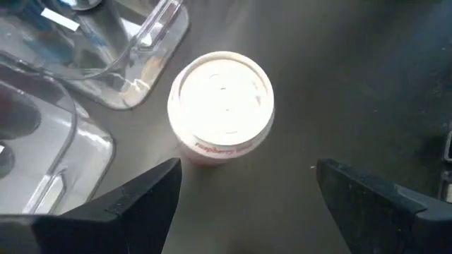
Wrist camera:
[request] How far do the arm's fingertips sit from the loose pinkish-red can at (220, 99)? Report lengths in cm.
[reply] It's 4.2 cm.
